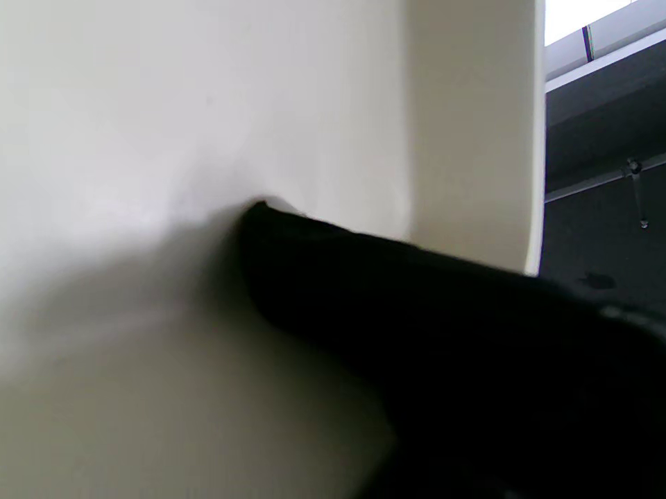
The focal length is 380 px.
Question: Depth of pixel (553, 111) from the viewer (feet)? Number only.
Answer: 10.1

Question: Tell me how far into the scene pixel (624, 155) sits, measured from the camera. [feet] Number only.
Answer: 9.1

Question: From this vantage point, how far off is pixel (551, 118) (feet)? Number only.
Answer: 10.1

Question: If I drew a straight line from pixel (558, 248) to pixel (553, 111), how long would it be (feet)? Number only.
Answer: 3.7

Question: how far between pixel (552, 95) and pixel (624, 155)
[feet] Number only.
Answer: 2.2

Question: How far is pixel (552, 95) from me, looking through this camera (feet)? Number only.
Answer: 10.1

